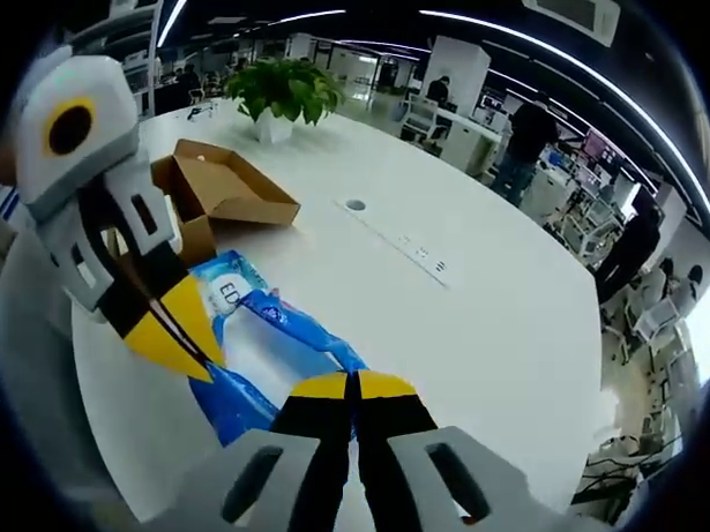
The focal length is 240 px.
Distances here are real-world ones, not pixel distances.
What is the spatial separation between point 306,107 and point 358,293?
584 millimetres

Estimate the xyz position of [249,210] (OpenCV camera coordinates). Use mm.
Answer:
(-144, -76, 306)

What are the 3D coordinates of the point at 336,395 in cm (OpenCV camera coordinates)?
(-0.7, 4.9, 8.3)

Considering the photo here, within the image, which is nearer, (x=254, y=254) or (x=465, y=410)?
(x=465, y=410)

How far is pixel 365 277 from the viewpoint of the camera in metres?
0.364

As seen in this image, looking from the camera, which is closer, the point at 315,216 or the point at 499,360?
the point at 499,360

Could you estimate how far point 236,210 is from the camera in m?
0.287

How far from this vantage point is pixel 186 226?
0.247 m

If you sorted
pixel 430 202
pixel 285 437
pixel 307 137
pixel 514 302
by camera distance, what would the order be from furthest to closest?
pixel 307 137, pixel 430 202, pixel 514 302, pixel 285 437

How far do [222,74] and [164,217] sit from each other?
7.108 metres

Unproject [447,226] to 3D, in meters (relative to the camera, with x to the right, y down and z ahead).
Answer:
(0.207, -0.088, 0.514)

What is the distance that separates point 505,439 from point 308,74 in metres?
0.912

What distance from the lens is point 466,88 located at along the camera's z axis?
3.769m

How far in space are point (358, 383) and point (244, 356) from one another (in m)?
0.067

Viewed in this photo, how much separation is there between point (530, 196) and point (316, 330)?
9.581 ft

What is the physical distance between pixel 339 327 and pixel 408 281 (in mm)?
139

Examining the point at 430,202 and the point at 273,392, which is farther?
the point at 430,202

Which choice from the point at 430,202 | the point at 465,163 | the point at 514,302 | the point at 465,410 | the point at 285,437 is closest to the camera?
the point at 285,437

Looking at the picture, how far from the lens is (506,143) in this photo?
6.741 feet

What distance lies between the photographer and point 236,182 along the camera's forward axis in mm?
439

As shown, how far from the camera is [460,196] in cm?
65.4

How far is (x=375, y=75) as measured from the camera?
4640 mm

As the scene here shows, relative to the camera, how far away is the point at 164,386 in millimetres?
187
